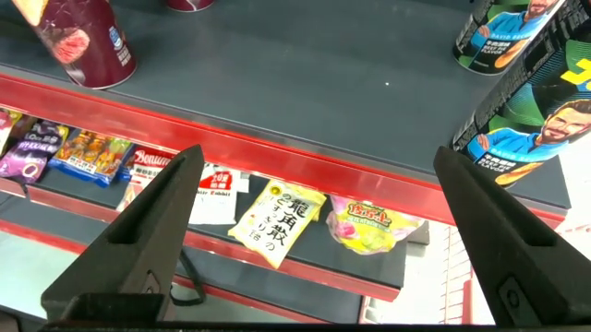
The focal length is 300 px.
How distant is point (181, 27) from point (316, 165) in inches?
9.92

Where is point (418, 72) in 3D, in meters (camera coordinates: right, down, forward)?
(0.144, -0.107, 0.348)

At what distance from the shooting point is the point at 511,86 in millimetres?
207

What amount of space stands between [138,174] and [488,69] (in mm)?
702

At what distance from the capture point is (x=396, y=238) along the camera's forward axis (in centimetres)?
60.4

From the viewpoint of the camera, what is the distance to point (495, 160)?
0.237 m

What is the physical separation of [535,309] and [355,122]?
0.241 metres

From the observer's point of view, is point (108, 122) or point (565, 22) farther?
point (108, 122)

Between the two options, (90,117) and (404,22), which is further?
(404,22)

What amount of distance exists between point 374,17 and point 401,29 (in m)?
0.039

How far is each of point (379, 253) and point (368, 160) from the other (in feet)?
1.522

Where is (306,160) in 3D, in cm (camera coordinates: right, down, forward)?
(1.1, -0.4, 28.0)

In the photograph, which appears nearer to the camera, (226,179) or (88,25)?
(88,25)

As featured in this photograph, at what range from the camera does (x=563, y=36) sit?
17.3 centimetres

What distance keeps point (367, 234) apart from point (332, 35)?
1.298ft

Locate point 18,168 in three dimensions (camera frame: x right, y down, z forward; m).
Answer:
(-0.656, 0.006, 0.722)

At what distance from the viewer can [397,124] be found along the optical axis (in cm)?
30.1

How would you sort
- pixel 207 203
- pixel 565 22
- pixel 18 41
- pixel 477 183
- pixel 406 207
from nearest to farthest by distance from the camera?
pixel 477 183 → pixel 565 22 → pixel 406 207 → pixel 18 41 → pixel 207 203

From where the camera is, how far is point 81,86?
0.306 meters

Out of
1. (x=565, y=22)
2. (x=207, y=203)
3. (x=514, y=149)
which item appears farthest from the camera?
(x=207, y=203)

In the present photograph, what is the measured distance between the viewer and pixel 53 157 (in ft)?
2.389

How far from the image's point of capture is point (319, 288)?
1028mm

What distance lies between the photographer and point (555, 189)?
0.273m
